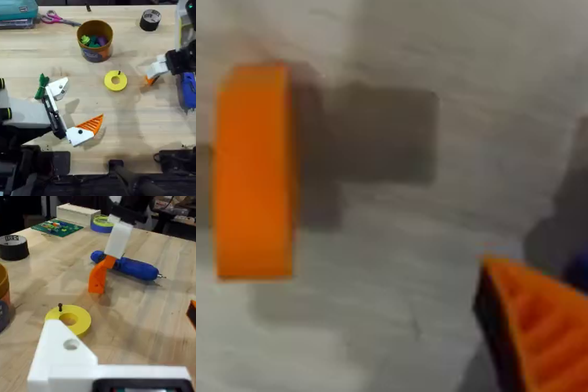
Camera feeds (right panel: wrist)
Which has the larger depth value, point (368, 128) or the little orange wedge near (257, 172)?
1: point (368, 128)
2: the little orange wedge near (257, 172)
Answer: 1
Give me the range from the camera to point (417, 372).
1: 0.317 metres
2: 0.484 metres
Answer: 1
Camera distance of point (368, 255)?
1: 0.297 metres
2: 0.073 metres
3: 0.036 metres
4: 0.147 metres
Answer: 1
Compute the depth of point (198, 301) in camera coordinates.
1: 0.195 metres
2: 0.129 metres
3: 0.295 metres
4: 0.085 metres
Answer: 3
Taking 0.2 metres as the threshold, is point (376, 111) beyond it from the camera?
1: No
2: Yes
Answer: 2
